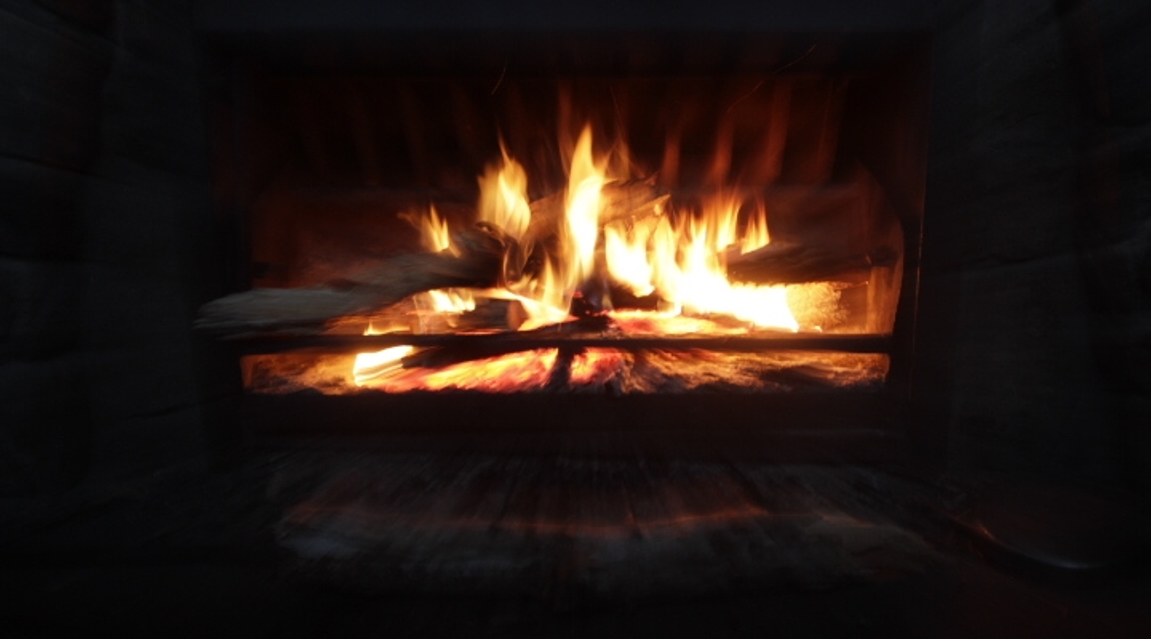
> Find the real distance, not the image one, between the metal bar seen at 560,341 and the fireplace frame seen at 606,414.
Best guess: 7.2 centimetres.
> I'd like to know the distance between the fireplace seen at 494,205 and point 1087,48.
It comes to 45.8 centimetres.
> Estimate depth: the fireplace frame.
Somewhere near 52.4 centimetres.
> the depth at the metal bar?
Estimated at 52.0 centimetres.
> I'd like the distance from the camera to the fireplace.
61.7 centimetres.
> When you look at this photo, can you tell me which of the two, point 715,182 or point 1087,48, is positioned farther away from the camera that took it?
Point 715,182 lies farther out.
